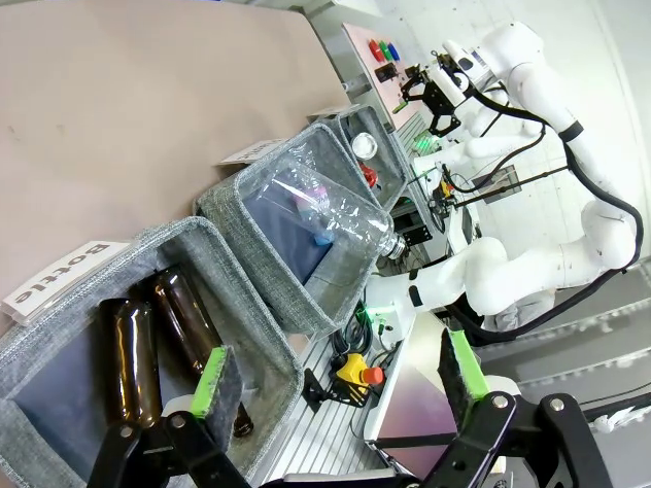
Question: Which is the closer of the two, the spot at pixel [631, 277] or the spot at pixel [343, 472]?
Answer: The spot at pixel [343, 472].

Question: Kindly provide the distance between the spot at pixel [631, 277] and the spot at pixel [445, 402].
Answer: 302.2 centimetres.

Question: camera to the spot at pixel [611, 329] distance pls
Answer: 245.1 centimetres.

Question: Estimate how far from the lens the spot at pixel [52, 292] is.
Answer: 21.8 centimetres.

Question: Check if the spot at pixel [445, 402] is closer to camera than the spot at pixel [309, 67].
Answer: No.

Question: distance camera the spot at pixel [367, 287]
Answer: 101.6 centimetres.

